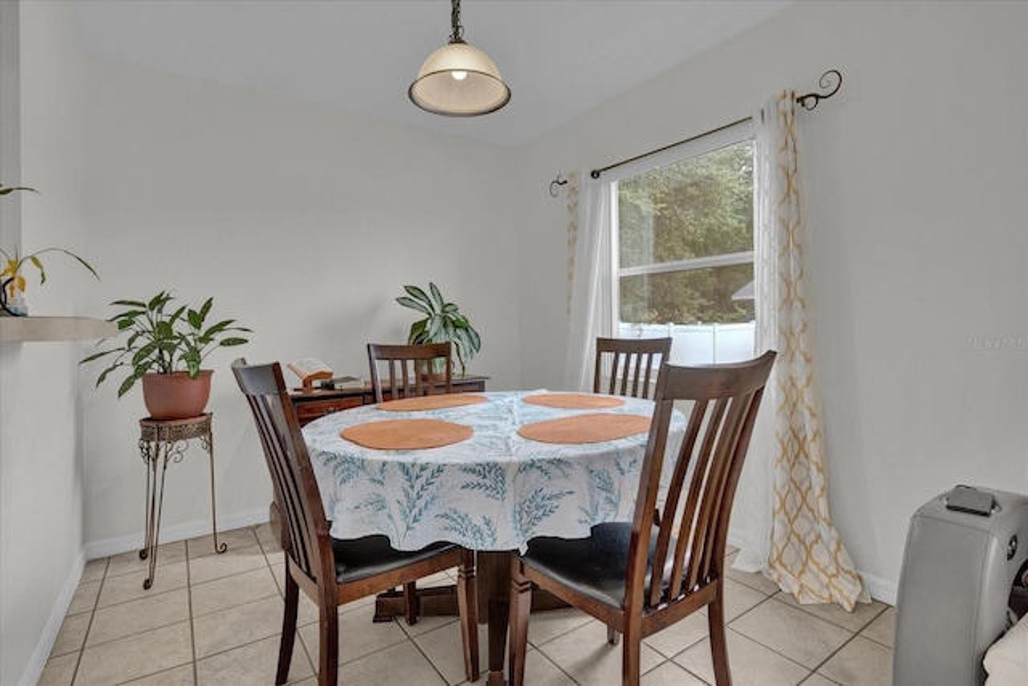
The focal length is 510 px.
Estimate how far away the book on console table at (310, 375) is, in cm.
278.7
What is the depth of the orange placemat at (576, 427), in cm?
148.4
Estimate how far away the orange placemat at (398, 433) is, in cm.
145.8
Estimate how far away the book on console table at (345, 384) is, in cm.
281.3
